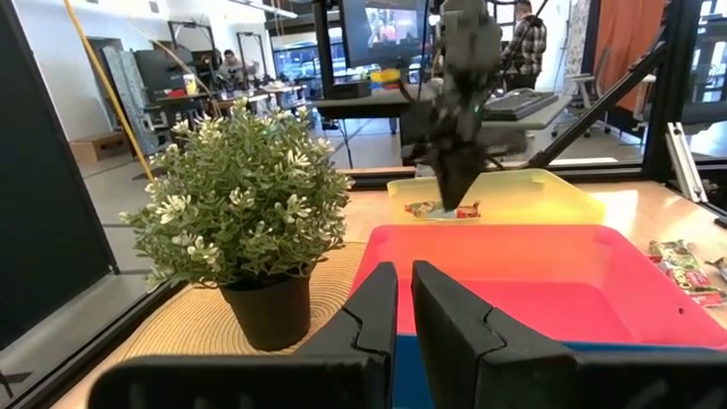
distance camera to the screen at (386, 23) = 125.5 cm
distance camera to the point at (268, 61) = 458.2 cm
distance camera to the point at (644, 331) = 29.5 cm
